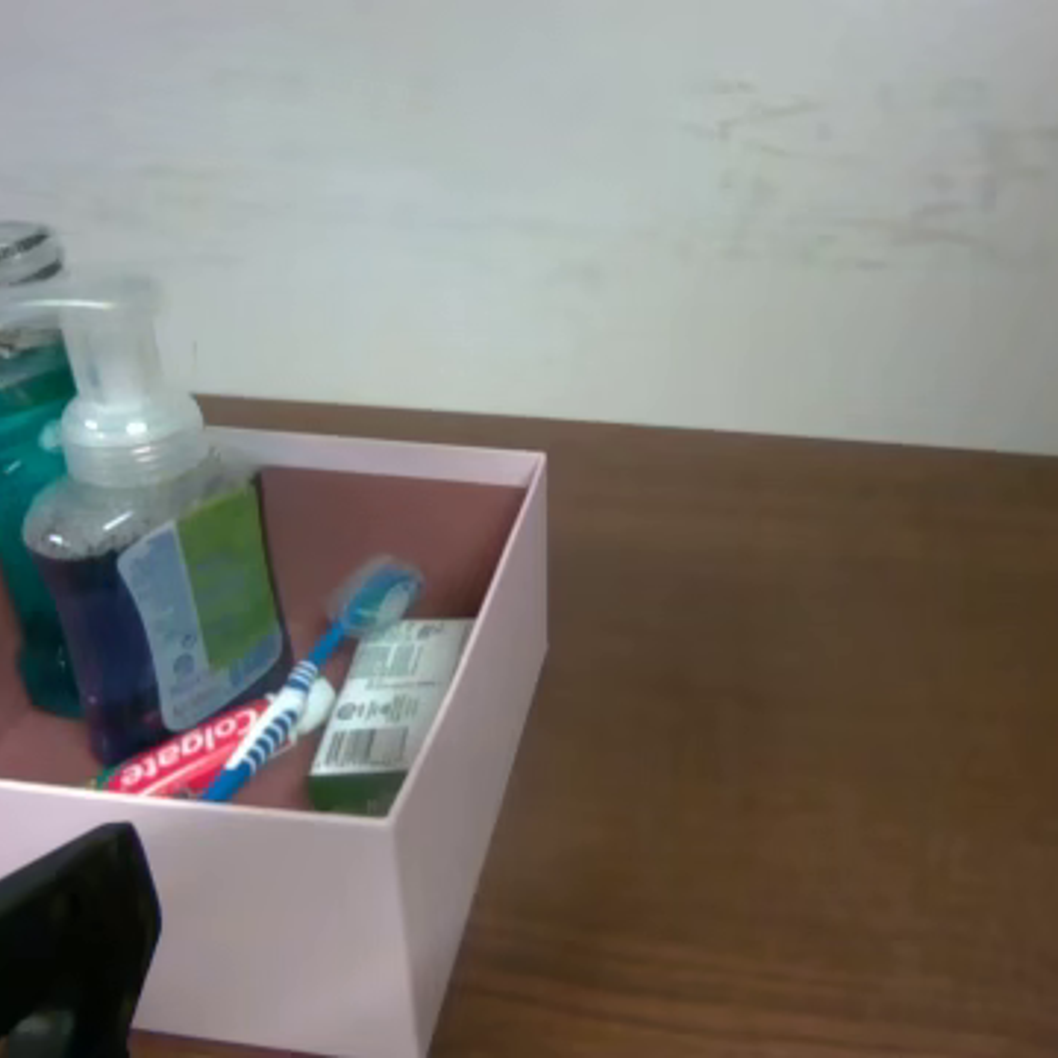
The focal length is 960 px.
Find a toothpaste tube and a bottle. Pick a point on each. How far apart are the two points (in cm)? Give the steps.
Toothpaste tube: at (171, 768), depth: about 31.9 cm
Bottle: at (145, 539), depth: about 30.1 cm
Gap across the image: about 7.7 cm
Depth gap = 31.9 - 30.1 = 1.8 cm
Straight-line distance = sqrt(gap across the image^2 + depth gap^2) = sqrt(7.7^2 + 1.8^2) = 7.9 cm
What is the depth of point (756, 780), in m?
0.349
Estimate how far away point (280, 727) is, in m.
0.339
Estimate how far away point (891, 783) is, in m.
0.350
